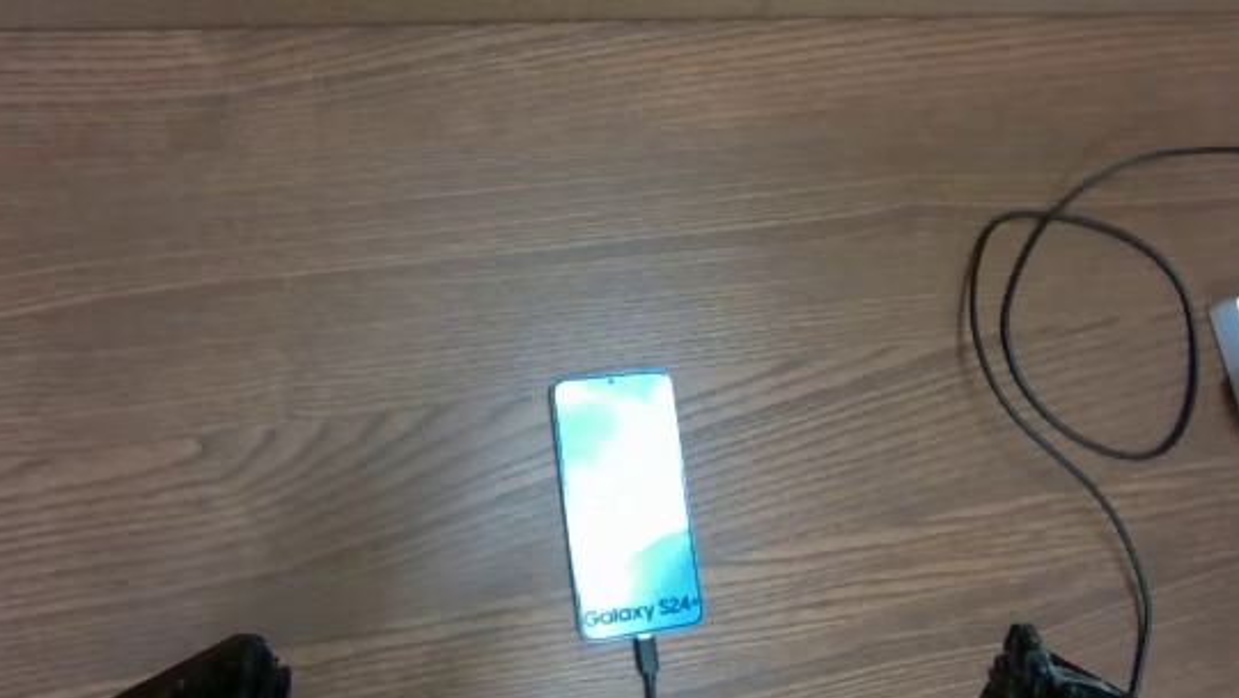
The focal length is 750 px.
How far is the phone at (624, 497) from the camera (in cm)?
45.0
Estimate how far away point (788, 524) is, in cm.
48.1
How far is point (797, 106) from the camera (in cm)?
54.0
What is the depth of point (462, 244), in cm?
46.9
